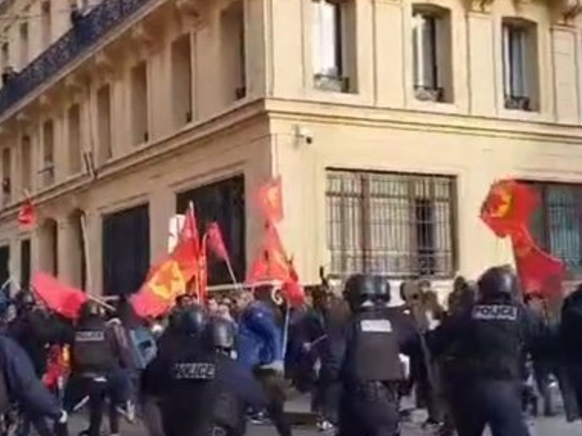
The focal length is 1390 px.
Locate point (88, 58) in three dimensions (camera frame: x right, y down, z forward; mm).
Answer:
(-4370, -3432, 29807)

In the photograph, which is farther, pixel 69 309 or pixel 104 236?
pixel 104 236

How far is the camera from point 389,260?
2323 cm

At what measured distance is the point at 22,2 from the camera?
37505 millimetres

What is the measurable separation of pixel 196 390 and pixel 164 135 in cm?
1893

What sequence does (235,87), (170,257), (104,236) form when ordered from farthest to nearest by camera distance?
(104,236) > (235,87) > (170,257)

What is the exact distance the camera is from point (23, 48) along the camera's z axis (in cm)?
3764

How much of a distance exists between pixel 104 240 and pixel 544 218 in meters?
9.71

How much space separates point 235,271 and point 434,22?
5.69 metres

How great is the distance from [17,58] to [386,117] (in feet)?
58.4

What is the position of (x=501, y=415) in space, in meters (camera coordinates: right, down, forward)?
(1.37, 1.28, 9.11)

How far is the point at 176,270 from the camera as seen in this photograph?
18.9 m

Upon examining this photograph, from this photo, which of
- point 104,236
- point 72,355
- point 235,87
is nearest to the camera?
point 72,355

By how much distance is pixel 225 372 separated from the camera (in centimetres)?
793

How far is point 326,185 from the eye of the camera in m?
22.5

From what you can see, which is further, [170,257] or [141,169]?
[141,169]

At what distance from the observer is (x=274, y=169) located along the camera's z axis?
21.8 meters

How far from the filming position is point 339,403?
9656mm

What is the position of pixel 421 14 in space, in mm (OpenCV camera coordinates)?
(2287, -3562, 24413)

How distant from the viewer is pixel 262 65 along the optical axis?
2215 centimetres

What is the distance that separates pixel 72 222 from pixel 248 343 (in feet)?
55.4

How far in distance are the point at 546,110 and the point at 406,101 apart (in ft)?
10.7

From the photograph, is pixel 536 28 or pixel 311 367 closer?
pixel 311 367
